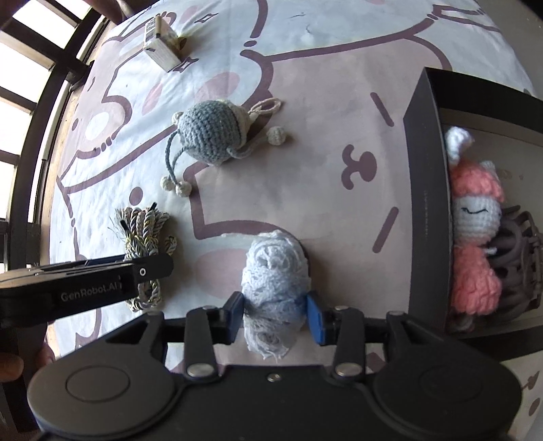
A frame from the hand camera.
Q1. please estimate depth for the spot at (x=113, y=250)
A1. roughly 239 mm

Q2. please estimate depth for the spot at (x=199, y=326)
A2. roughly 81 mm

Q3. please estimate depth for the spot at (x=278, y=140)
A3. roughly 191 mm

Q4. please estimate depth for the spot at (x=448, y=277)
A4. roughly 105 mm

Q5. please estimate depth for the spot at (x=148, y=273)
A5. roughly 146 mm

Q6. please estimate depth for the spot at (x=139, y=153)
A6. roughly 236 mm

